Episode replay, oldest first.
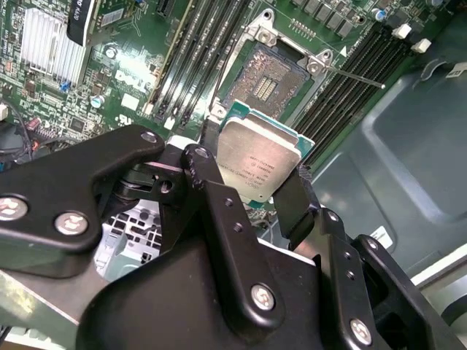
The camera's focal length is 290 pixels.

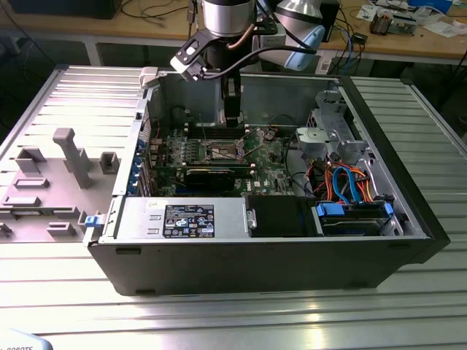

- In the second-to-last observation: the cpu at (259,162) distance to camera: 5.7 inches
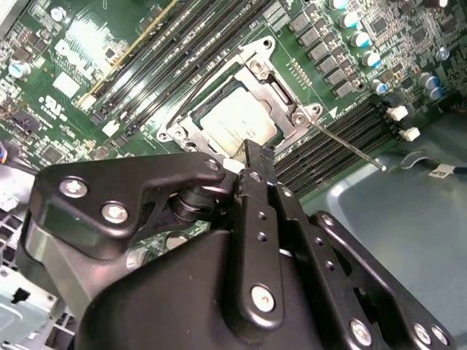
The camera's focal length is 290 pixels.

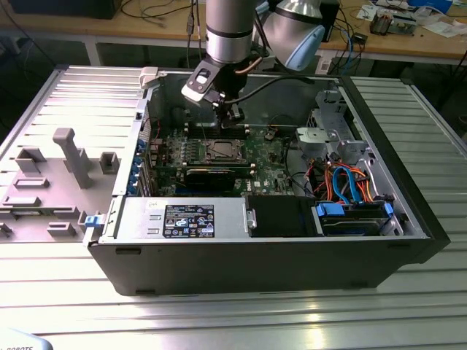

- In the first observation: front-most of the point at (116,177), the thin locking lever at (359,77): The point at (116,177)
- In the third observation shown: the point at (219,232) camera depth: 3.4 inches
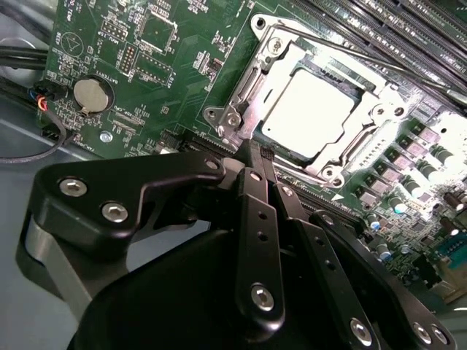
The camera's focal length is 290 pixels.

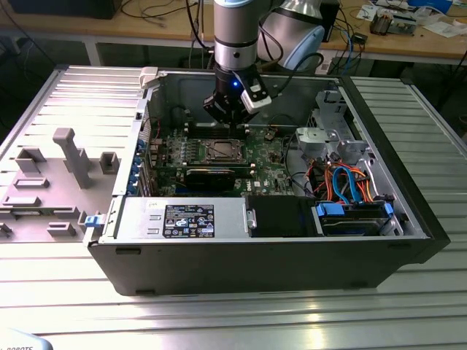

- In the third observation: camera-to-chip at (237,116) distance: 7.6 inches
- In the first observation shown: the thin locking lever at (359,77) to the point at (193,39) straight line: 5.3 inches
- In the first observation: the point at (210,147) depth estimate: 5.1 inches
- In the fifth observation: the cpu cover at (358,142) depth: 6.8 inches
